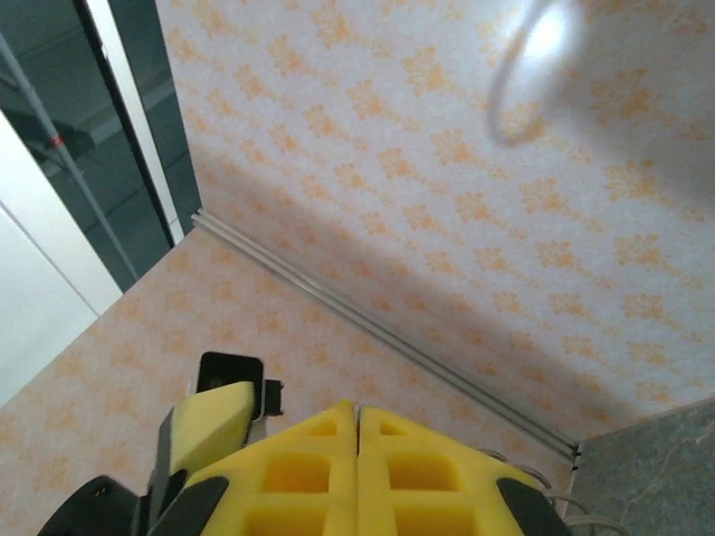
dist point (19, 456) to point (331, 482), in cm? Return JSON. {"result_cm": 92.5}
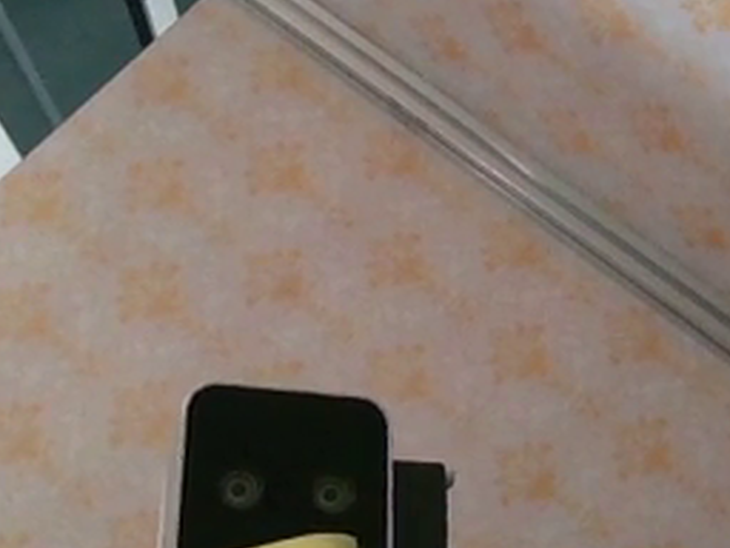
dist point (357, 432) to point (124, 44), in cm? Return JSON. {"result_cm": 311.6}
